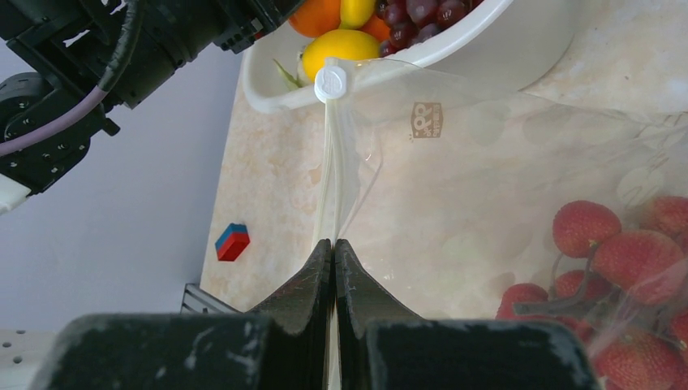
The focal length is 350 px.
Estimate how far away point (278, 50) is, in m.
0.434
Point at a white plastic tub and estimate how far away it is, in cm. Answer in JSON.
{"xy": [502, 46], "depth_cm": 24.6}
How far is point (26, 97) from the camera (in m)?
0.224
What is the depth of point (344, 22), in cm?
33.9
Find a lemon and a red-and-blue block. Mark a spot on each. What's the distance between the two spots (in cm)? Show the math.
Lemon: at (352, 45), depth ≈ 33.4 cm
Red-and-blue block: at (233, 241), depth ≈ 61.3 cm
Difference in the image plane ≈ 30.0 cm
Depth difference = 61.3 − 33.4 = 27.9 cm
Distance = √(difference in the image plane² + depth difference²) = √(30.0² + 27.9²) = 41.0 cm
